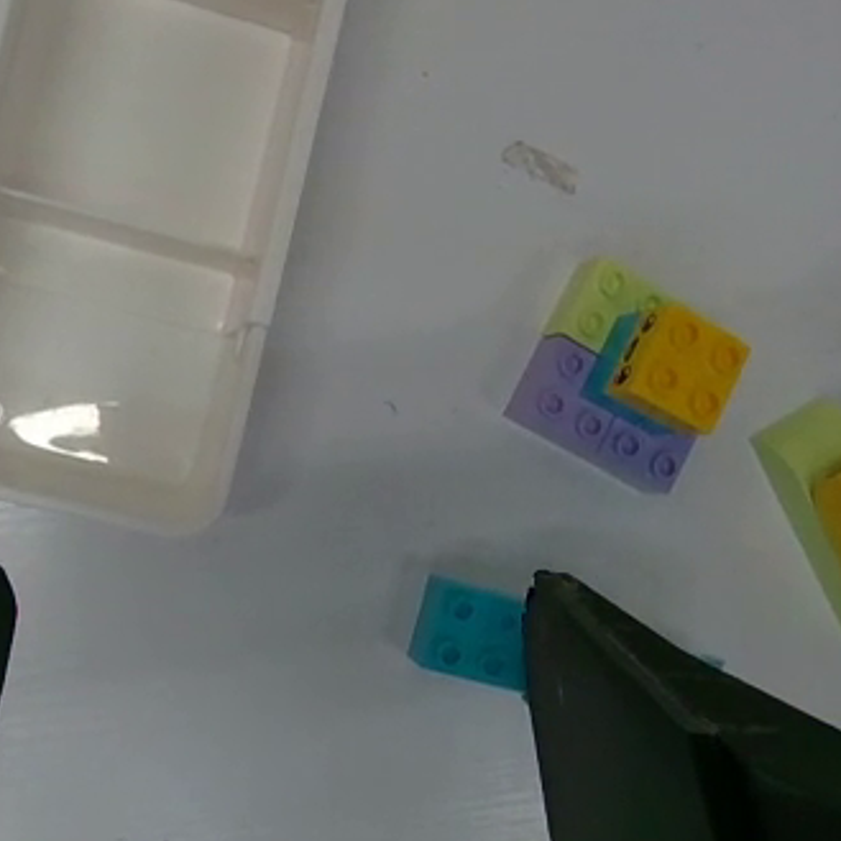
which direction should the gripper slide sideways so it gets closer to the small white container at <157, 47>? Left.
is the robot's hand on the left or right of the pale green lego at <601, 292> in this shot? Left.
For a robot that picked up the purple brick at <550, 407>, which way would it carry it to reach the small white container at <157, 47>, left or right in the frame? Left.
